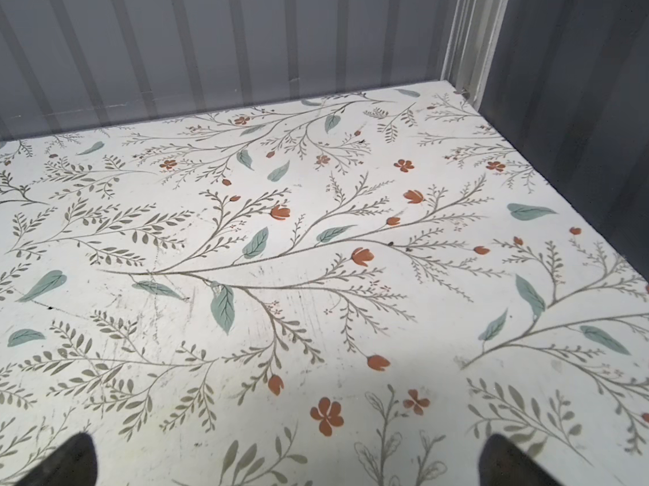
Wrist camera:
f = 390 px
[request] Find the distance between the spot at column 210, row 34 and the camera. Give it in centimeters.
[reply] 40
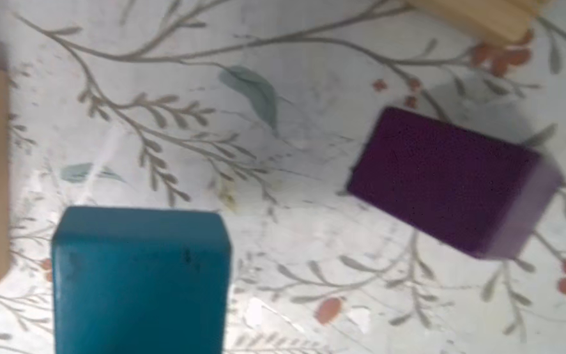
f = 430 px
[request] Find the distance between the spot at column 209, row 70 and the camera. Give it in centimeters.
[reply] 15
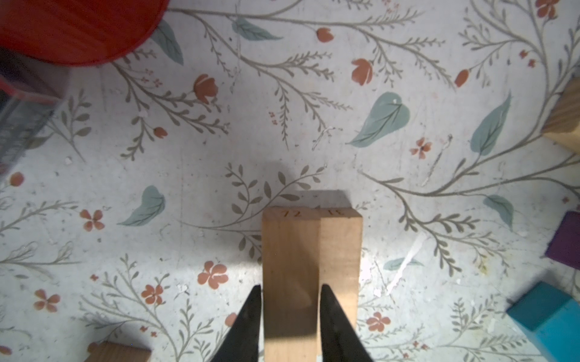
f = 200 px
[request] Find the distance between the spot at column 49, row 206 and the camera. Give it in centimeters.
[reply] 11
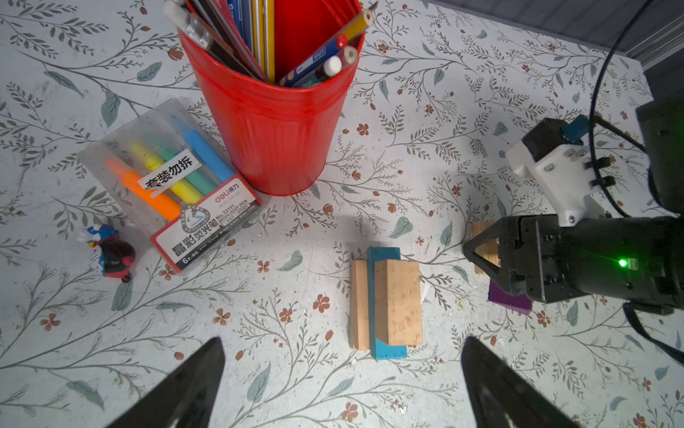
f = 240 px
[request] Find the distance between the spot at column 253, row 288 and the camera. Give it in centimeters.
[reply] 23
